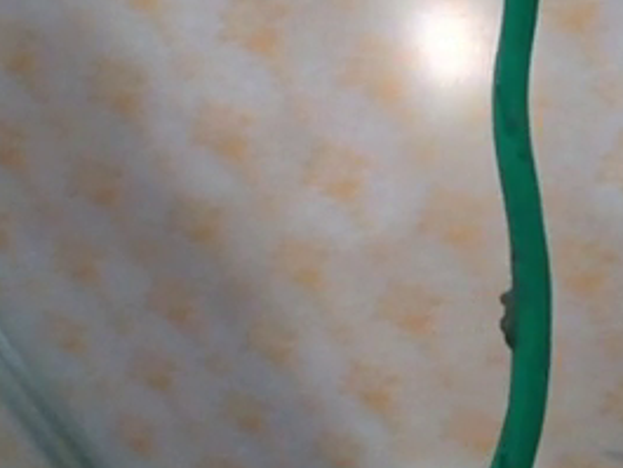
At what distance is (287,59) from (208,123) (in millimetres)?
94

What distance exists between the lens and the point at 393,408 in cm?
77.5

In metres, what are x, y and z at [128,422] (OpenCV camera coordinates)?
(-0.175, 0.183, 0.937)

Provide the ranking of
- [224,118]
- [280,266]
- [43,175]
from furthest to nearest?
[43,175] > [280,266] > [224,118]

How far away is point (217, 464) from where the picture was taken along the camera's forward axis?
35.93 inches

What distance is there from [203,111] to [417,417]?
305 millimetres

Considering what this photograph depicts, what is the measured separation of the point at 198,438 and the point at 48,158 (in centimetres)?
30.0

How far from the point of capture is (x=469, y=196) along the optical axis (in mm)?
641

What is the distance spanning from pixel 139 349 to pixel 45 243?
0.126m

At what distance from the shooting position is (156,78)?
27.91 inches

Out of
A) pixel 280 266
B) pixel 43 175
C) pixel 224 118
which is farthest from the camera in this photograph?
pixel 43 175

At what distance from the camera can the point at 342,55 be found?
24.77 inches

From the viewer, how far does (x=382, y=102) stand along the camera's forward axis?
24.94 inches

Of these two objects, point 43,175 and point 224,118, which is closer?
point 224,118

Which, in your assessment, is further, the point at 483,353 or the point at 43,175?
the point at 43,175

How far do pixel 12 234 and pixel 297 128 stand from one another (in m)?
0.329

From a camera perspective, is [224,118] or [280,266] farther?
[280,266]

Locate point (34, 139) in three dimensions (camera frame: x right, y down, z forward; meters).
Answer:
(-0.227, -0.079, 0.796)

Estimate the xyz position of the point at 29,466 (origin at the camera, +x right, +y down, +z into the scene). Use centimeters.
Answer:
(-27.2, 22.6, 95.1)

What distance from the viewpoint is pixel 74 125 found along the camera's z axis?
76.9 centimetres

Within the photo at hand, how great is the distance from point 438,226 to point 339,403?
0.212 m

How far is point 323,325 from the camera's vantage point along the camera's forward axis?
763mm

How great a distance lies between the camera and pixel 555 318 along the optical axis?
2.166ft
